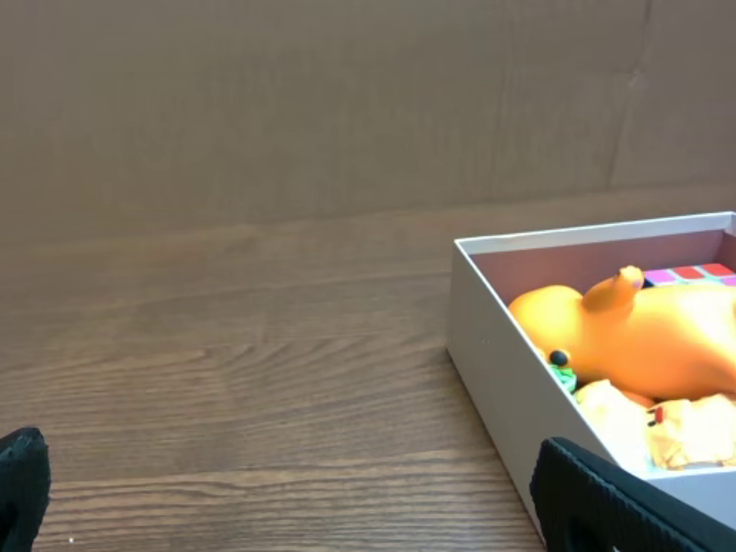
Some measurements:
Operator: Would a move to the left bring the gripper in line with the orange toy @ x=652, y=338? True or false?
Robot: False
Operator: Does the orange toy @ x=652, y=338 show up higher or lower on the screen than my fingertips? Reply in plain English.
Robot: The orange toy @ x=652, y=338 is higher in the photo.
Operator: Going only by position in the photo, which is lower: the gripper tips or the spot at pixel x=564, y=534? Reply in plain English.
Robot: In the photo, the spot at pixel x=564, y=534 appears lower than the gripper tips.
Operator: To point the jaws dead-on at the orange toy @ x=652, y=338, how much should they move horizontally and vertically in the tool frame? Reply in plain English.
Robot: The alignment correction needed for the orange toy @ x=652, y=338 in the gripper's frame is 193 millimetres to the right and 74 millimetres down.
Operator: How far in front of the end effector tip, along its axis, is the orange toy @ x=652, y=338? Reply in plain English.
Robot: The fingertips would draw level with the orange toy @ x=652, y=338 after a forward move of 154 millimetres.
